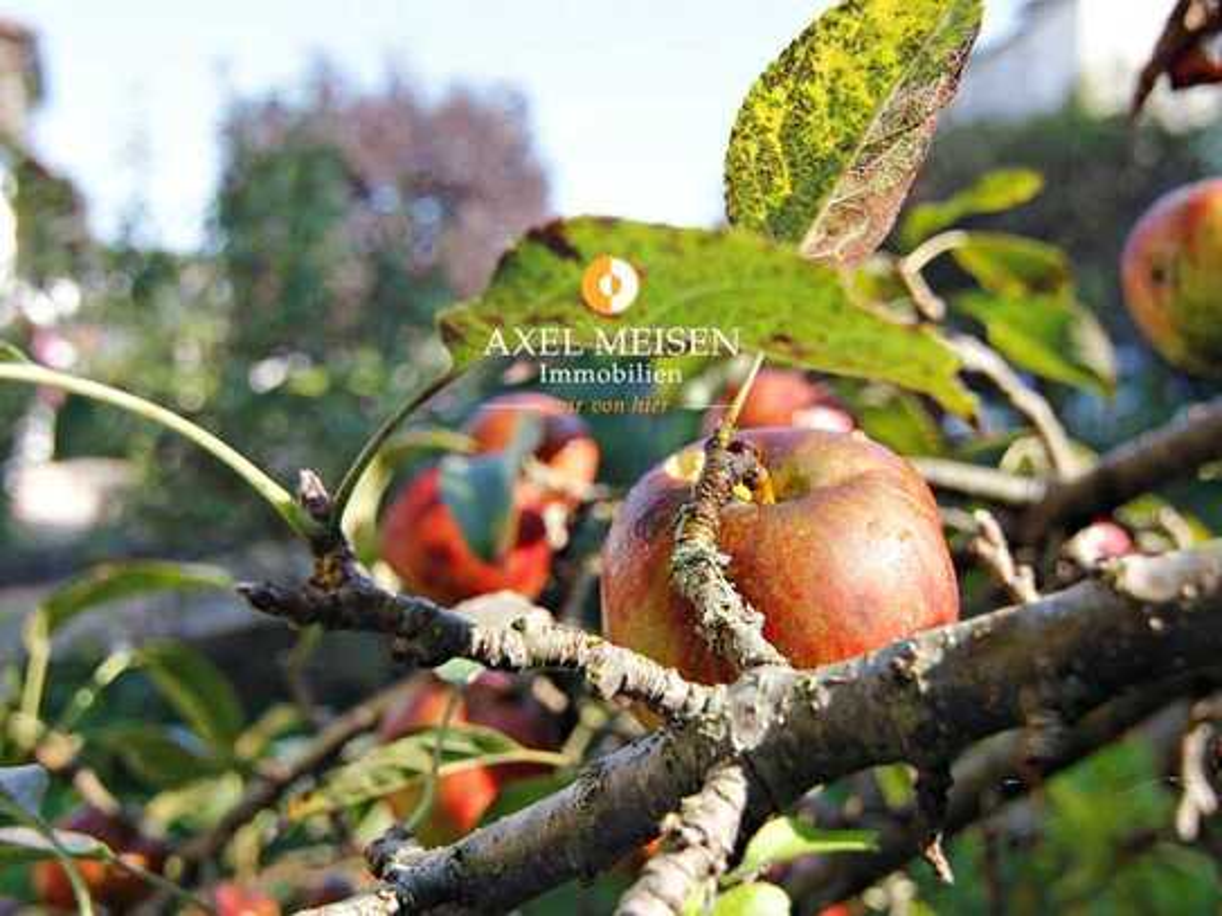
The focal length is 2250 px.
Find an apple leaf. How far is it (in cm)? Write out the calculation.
Location: (705, 302)
Edges: (444, 311), (948, 347)
Size in the image = √((948 - 444)² + (347 - 311)²) = 505 px
Actual size ≈ 9.1 cm
Depth = focal length × actual size / size in the image = 2250 × 9.1 / 505 = 40.5 cm
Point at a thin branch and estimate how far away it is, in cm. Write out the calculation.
Location: (487, 640)
Edges: (244, 586), (716, 694)
Size in the image = √((716 - 244)² + (694 - 586)²) = 484 px
Actual size ≈ 9.2 cm
Depth = focal length × actual size / size in the image = 2250 × 9.2 / 484 = 42.8 cm
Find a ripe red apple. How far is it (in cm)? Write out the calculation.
Location: (788, 554)
Edges: (604, 577), (941, 536)
Size in the image = √((941 - 604)² + (577 - 536)²) = 339 px
Actual size ≈ 7.0 cm
Depth = focal length × actual size / size in the image = 2250 × 7.0 / 339 = 46.5 cm
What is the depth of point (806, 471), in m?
0.484
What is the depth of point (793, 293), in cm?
39.9
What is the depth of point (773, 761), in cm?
38.7
